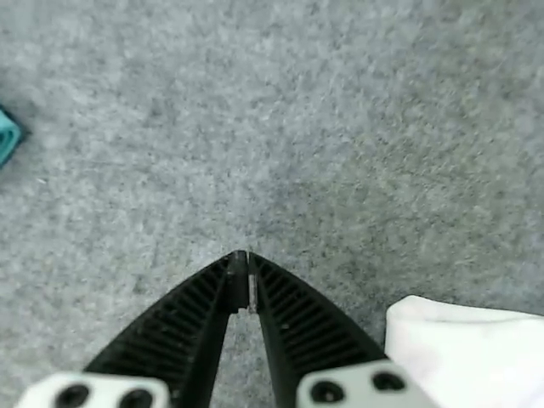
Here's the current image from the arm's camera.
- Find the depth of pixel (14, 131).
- The depth of pixel (14, 131) is 118mm.
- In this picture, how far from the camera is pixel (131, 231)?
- The camera is separated from pixel (131, 231) by 131mm.
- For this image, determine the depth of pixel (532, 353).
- The estimated depth of pixel (532, 353) from the camera is 151mm.
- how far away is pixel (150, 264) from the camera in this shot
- The z-distance from the camera to pixel (150, 264) is 135mm.
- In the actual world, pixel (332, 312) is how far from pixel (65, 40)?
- Taking depth into account, pixel (332, 312) and pixel (65, 40) are 108mm apart.
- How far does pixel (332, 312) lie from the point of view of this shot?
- Along the camera's viewing axis, pixel (332, 312) is 97mm out.
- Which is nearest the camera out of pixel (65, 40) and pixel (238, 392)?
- Of pixel (65, 40) and pixel (238, 392), the camera is closer to pixel (65, 40).
